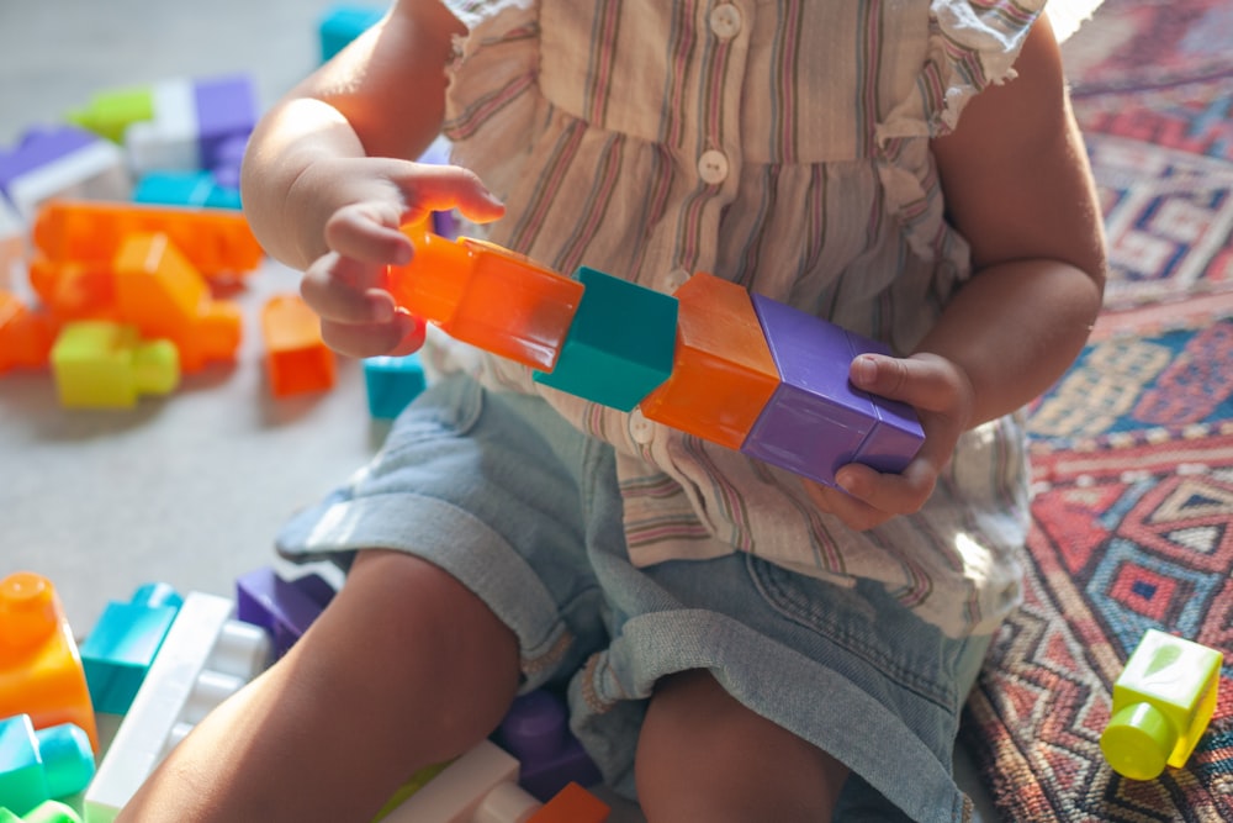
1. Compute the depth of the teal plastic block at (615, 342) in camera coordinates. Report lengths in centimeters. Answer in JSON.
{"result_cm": 59.1}
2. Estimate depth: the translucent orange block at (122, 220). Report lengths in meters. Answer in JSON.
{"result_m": 0.985}
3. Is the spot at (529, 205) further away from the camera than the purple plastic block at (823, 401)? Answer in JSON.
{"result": true}
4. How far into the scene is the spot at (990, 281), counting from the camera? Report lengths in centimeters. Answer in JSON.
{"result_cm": 71.8}
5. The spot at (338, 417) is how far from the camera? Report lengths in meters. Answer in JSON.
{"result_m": 0.918}
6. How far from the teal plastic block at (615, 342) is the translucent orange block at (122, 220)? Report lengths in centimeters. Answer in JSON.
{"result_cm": 46.7}
